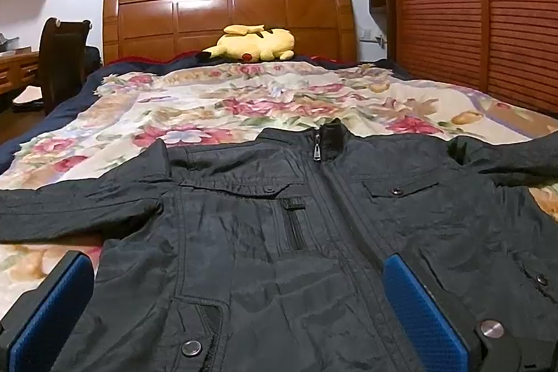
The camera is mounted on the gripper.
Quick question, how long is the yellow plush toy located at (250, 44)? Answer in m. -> 0.366 m
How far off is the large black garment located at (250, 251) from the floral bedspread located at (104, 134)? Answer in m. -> 0.563 m
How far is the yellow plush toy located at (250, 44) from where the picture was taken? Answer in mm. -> 1582 mm
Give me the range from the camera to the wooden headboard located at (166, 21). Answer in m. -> 1.698 m
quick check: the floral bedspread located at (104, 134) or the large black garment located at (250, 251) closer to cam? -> The large black garment
